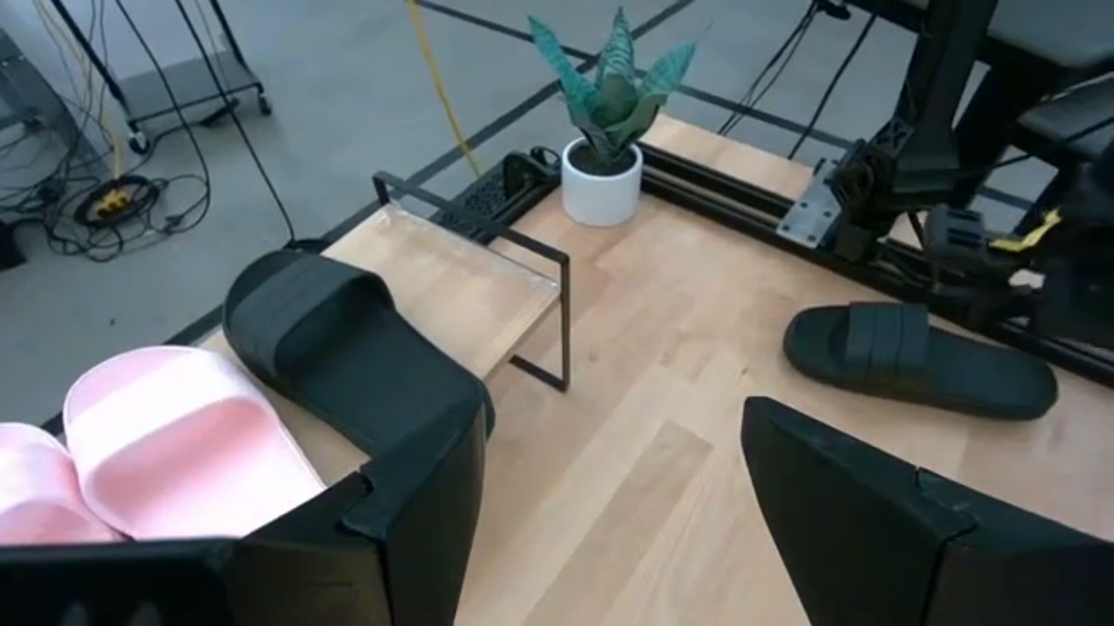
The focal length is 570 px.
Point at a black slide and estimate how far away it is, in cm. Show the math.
Pixel: (864, 346)
Endpoints: (787, 329), (1055, 381)
Size in pixels = sqrt((1055 - 787)^2 + (381 - 329)^2) = 273 px
True size: about 25.5 cm
Distance from the camera = focal length * true size / size in pixels = 570 * 25.5 / 273 = 53.2 cm
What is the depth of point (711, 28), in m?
3.094
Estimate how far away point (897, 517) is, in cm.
6.3
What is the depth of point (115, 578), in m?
0.035
